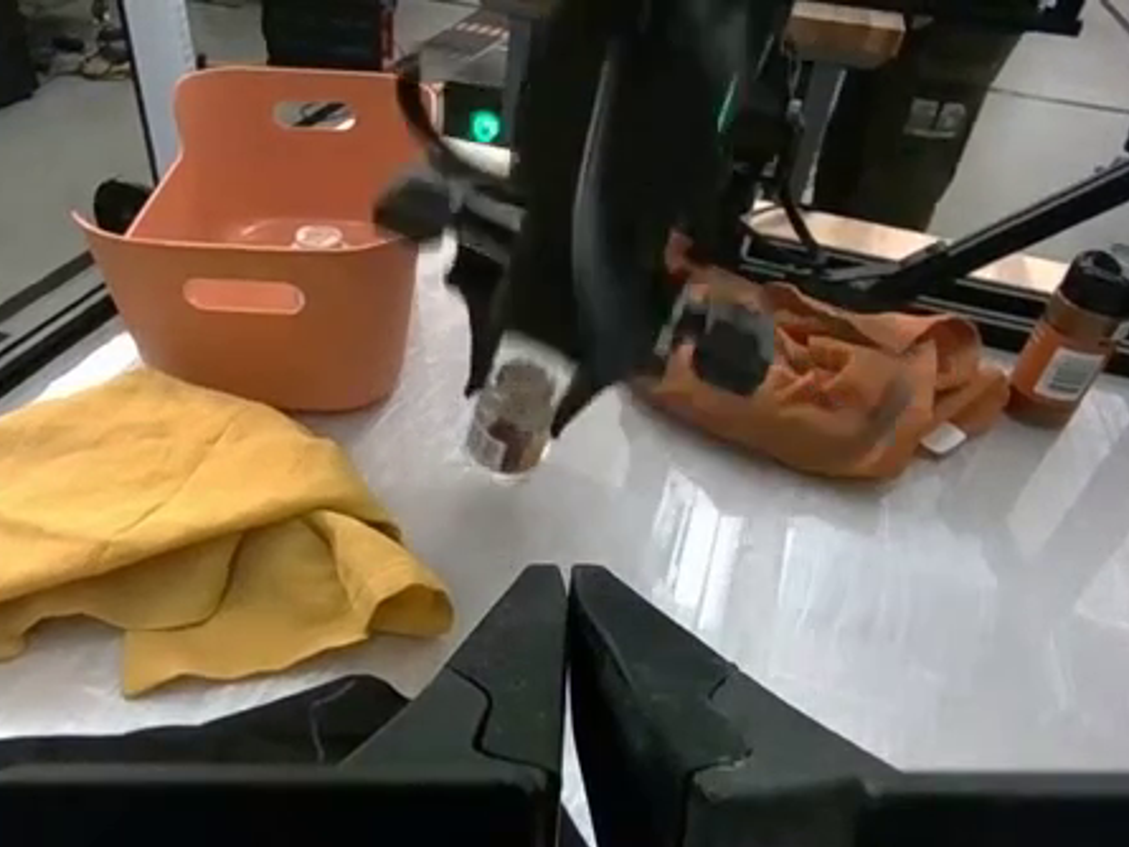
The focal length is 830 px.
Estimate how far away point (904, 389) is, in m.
0.47
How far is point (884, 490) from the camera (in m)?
0.48
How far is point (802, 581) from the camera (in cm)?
42.2
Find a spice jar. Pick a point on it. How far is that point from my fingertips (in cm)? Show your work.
Where the fingertips would meet: at (571, 607), depth ≈ 11.0 cm
Spice jar: at (1107, 287), depth ≈ 48.4 cm
Ahead = object depth - fingertip depth = 48.4 - 11.0 = 37.4 cm
Right of the fingertips ≈ 35.4 cm
Down from the fingertips ≈ -12.4 cm
Straight-line distance = √(ahead² + right² + down²) = √(37.4² + 35.4² + (-12.4)²) = 53.0 cm
